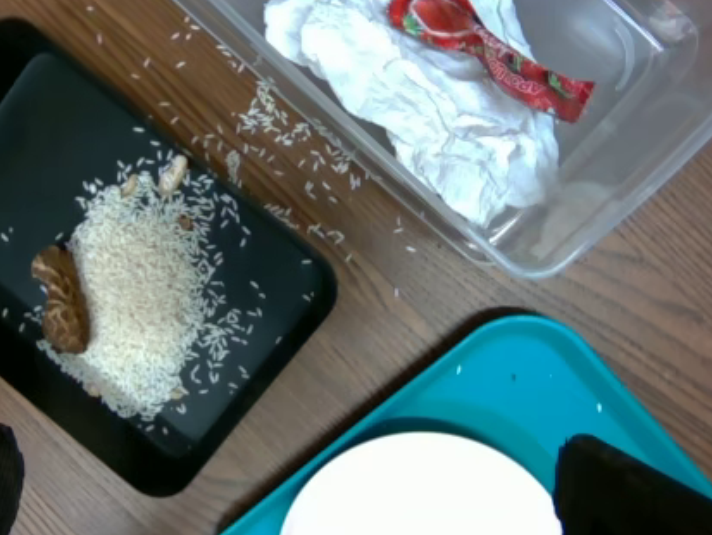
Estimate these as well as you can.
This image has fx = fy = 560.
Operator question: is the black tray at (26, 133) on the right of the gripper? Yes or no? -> no
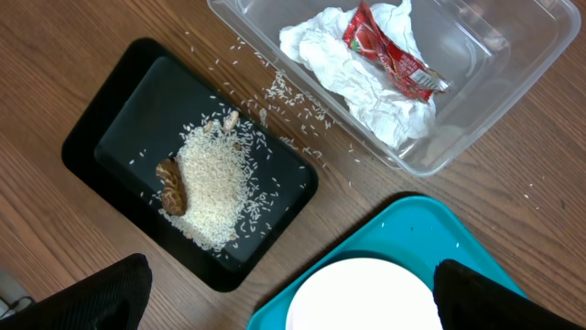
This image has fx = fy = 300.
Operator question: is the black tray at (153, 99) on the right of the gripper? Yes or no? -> no
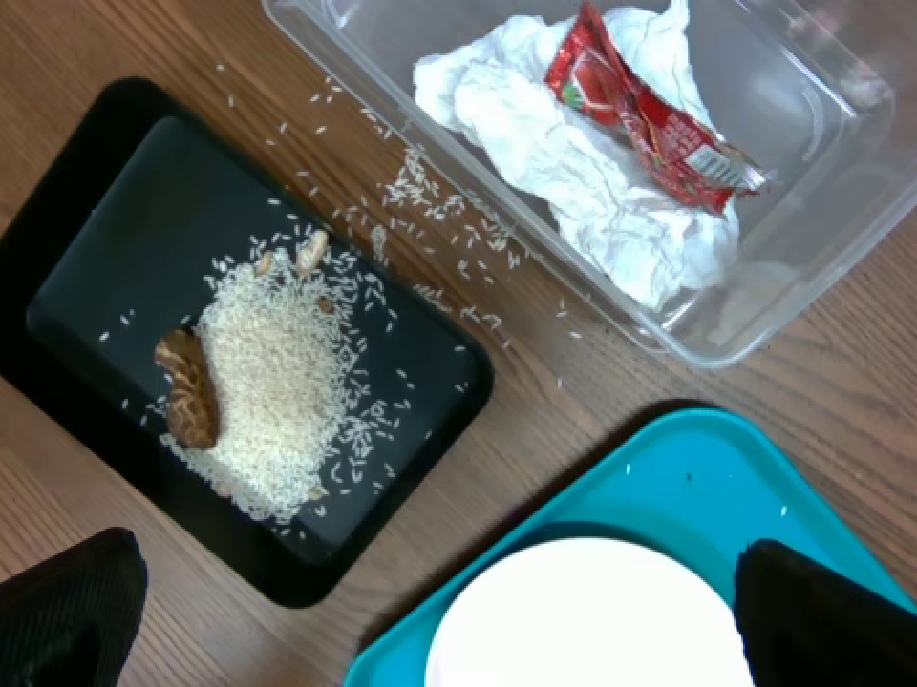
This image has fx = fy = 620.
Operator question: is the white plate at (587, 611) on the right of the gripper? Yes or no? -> yes
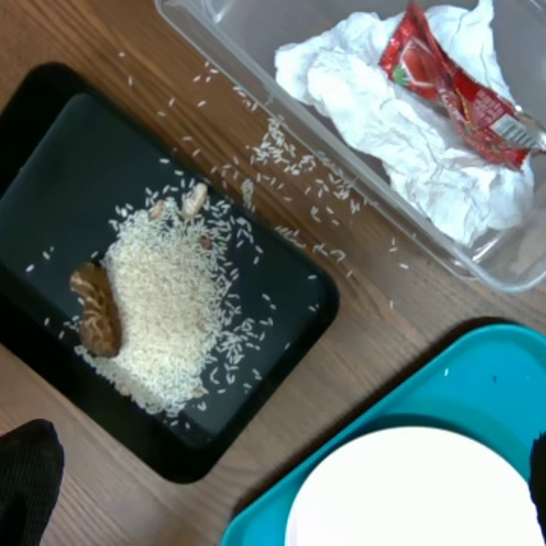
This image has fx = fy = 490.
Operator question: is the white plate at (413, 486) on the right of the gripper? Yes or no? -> yes
